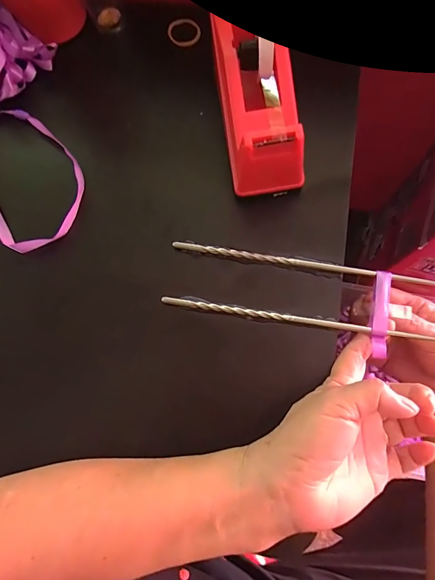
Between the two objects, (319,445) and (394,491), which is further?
(394,491)

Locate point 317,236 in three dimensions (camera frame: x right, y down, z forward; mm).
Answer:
(89, -47, 317)

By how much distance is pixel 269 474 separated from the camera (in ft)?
0.70

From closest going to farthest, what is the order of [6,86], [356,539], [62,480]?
[62,480], [6,86], [356,539]

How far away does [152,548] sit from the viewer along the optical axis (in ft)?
0.70

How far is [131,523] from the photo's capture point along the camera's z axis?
0.21m

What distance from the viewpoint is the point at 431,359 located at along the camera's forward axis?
0.30 m

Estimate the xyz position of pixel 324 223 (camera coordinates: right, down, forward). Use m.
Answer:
(0.094, -0.058, 0.315)

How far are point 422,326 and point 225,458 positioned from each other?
191mm

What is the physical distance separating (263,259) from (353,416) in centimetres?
13.9

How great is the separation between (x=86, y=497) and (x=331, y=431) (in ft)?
0.52

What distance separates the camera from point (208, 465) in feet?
0.75

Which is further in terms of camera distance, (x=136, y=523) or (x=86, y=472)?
(x=86, y=472)

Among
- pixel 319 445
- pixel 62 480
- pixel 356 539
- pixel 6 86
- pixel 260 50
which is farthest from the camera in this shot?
pixel 356 539

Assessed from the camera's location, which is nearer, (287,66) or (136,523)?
(136,523)

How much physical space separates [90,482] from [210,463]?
79mm

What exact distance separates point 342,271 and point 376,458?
5.55 inches

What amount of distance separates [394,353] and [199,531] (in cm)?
23.8

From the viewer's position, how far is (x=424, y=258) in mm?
512

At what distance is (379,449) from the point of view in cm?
25.0

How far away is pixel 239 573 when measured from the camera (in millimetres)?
388

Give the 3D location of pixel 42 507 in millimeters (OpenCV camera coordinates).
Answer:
(-108, 134, 219)

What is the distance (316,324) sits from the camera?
0.29 m
